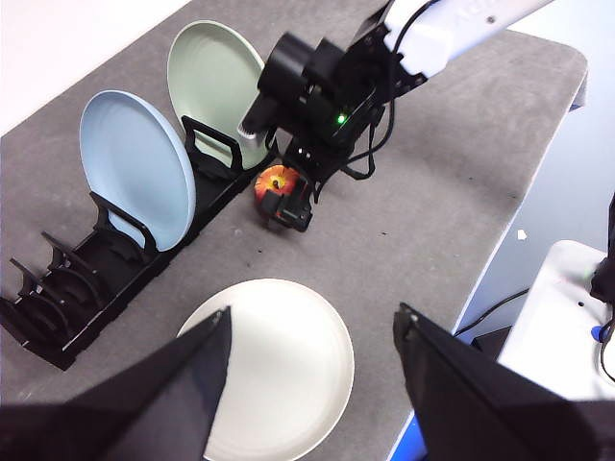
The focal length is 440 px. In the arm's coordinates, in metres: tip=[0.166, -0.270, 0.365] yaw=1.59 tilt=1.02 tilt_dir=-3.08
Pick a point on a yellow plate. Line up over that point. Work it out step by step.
Yellow plate: pixel (280, 370)
Spot straight below the gripper: below the image
Error right in the image ≈ -0.068 m
Error up in the image ≈ 0.116 m
Image right, in the arm's axes = (cos(yaw), sin(yaw)) = (cos(1.59), sin(1.59)) = (-0.019, 1.000)
Image up, in the arm's axes = (-sin(yaw), cos(yaw)) = (-1.000, -0.019)
Move = error right × image right + error up × image up = -0.068 × (-0.019, 1.000) + 0.116 × (-1.000, -0.019) = (-0.115, -0.070) m
New position = tip + move = (0.166, -0.270) + (-0.115, -0.070) = (0.051, -0.340) m
Length of the move = √((-0.115)² + (-0.070)²) = 0.135 m
Lined up before the move (within 0.02 m)? 0.135 ≥ 0.02, so no
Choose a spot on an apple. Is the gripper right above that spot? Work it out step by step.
Apple: pixel (277, 178)
Spot straight below the gripper: below the image
Error right in the image ≈ -0.069 m
Error up in the image ≈ 0.340 m
Image right, in the arm's axes = (cos(yaw), sin(yaw)) = (cos(1.59), sin(1.59)) = (-0.019, 1.000)
Image up, in the arm's axes = (-sin(yaw), cos(yaw)) = (-1.000, -0.019)
Move = error right × image right + error up × image up = -0.069 × (-0.019, 1.000) + 0.340 × (-1.000, -0.019) = (-0.339, -0.075) m
New position = tip + move = (0.166, -0.270) + (-0.339, -0.075) = (-0.173, -0.345) m
Length of the move = √((-0.339)² + (-0.075)²) = 0.347 m
Lined up (within 0.02 m)? 0.347 ≥ 0.02, so no
